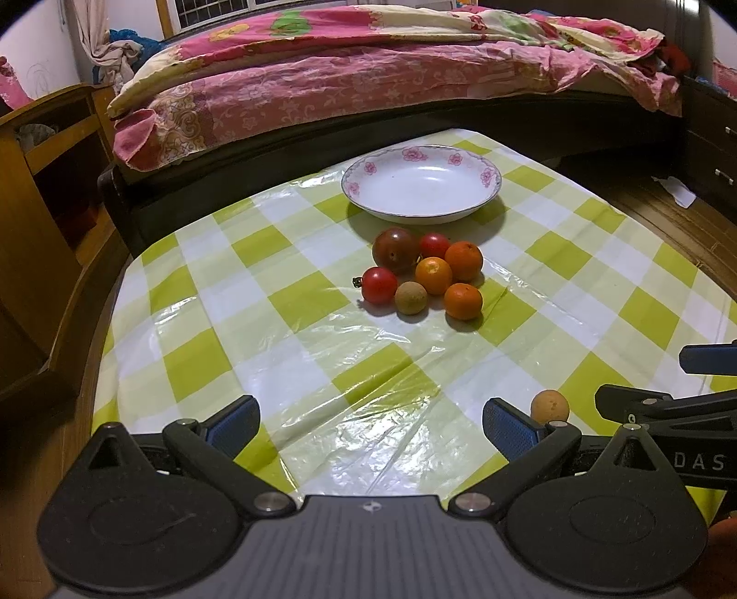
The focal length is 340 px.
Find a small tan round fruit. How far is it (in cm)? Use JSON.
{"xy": [410, 298], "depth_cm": 26.2}
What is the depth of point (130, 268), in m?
0.362
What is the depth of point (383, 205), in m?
0.370
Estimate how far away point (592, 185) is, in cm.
88.7
